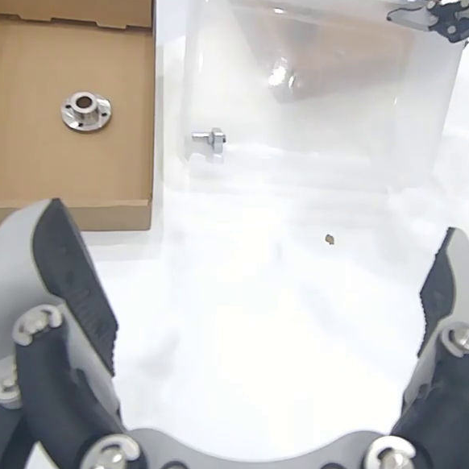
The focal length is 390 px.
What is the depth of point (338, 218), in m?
0.49
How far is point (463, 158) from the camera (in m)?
0.59
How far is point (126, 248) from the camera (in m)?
0.42
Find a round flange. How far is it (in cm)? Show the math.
Pixel: (86, 112)
Edges: (61, 111), (110, 111)
Size in the image = 110 - 61 = 49 px
Physical size ≈ 5.7 cm
Distance = focal length · physical size / size in the image = 390 · 5.7 / 49 = 45.4 cm
